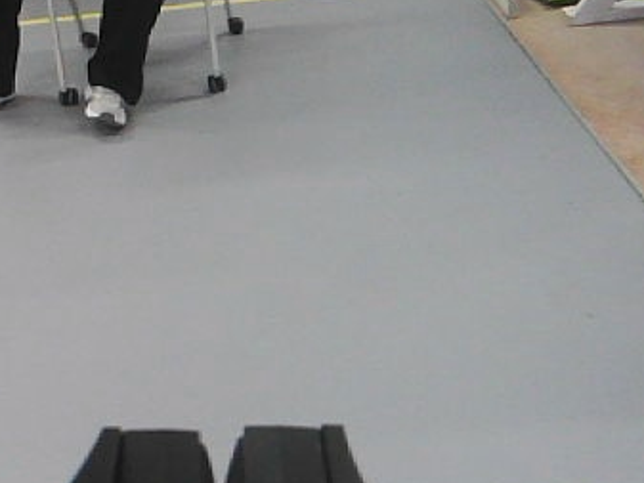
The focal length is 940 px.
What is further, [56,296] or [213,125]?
[213,125]

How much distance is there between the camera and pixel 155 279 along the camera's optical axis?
6.002ft

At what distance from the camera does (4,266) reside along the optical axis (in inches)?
75.21

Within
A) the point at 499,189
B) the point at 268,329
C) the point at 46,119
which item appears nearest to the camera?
the point at 268,329

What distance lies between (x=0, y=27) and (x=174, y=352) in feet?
4.054

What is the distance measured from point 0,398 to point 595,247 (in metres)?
1.104

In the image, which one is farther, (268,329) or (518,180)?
(518,180)

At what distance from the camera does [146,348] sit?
163.4cm

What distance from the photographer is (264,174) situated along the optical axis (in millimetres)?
2184

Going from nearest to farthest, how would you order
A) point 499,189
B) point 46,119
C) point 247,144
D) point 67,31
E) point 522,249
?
point 522,249 → point 499,189 → point 247,144 → point 46,119 → point 67,31

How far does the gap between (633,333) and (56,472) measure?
93.7cm

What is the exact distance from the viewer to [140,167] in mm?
2273

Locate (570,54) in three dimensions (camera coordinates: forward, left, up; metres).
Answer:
(2.628, -0.654, 0.498)

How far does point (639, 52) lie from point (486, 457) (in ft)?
5.201

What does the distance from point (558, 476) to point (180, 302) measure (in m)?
0.750

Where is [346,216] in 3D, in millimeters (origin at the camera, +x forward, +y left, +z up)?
(1996, -51, 52)

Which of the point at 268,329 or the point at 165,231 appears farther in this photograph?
the point at 165,231

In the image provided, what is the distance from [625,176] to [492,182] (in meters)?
0.266

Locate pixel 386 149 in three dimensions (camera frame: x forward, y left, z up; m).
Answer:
(2.251, -0.150, 0.215)

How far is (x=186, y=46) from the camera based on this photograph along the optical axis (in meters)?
3.007

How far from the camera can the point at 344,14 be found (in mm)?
3147

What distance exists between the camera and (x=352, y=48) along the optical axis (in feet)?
9.391

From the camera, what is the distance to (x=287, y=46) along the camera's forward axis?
9.605 feet
